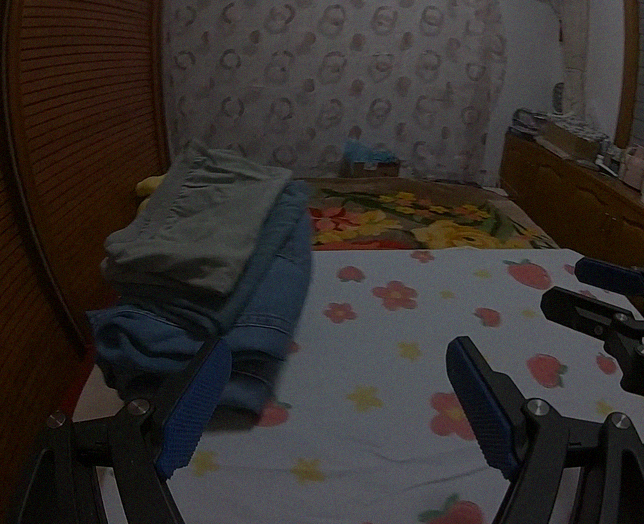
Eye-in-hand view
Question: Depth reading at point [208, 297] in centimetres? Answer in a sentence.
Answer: I'd estimate 21.4 cm.

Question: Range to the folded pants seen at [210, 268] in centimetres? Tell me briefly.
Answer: Roughly 21.5 cm.

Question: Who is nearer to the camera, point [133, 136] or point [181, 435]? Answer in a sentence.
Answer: Point [181, 435] is nearer.

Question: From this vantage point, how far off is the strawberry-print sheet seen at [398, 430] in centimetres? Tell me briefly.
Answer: 21.3 cm or so.

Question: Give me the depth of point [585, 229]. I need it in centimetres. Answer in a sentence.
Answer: That's 121.3 cm.

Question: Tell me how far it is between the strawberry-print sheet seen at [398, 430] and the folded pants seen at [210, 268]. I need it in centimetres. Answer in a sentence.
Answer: That's roughly 18.0 cm.

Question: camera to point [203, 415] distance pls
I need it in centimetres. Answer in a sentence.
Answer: It's 8.5 cm away.

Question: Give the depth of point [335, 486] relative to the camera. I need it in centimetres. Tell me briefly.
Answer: About 17.6 cm.

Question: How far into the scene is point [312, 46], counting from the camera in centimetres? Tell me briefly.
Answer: Roughly 162.1 cm.

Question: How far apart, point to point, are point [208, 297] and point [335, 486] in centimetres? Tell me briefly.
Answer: roughly 15.6 cm

